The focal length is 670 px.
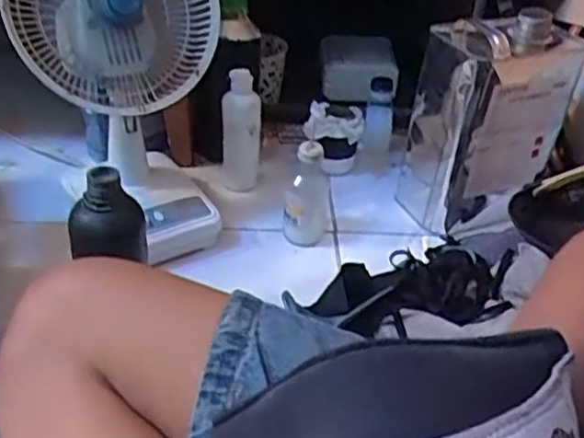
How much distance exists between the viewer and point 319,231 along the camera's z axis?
798 mm

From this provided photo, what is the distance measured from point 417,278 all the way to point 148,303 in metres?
0.321

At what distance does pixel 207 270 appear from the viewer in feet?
2.468

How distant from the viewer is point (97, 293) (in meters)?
0.428

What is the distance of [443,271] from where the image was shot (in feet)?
2.227

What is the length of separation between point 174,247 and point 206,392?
1.191 feet

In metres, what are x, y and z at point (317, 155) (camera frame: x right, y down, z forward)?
(0.029, -0.070, 0.743)

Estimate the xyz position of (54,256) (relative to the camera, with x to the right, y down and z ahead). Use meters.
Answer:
(-0.294, 0.046, 0.819)

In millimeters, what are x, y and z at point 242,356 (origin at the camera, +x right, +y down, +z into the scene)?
(-30, 83, 404)

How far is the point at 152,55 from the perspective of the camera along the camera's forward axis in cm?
69.4

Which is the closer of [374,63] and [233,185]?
[233,185]

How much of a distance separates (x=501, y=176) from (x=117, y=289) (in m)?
0.550

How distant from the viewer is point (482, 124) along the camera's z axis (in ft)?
2.501

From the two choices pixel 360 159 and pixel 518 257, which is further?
pixel 360 159

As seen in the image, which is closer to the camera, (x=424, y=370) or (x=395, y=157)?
(x=424, y=370)

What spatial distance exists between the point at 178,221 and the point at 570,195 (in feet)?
1.404

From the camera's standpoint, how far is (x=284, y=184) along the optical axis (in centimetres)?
89.0

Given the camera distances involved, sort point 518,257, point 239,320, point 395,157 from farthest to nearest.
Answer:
1. point 395,157
2. point 518,257
3. point 239,320

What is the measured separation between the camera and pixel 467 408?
0.149 meters

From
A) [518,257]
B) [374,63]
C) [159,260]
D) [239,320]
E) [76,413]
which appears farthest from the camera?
[374,63]

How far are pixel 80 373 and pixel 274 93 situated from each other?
0.734m

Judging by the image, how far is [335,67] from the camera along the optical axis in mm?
1044

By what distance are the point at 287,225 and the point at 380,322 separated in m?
0.196
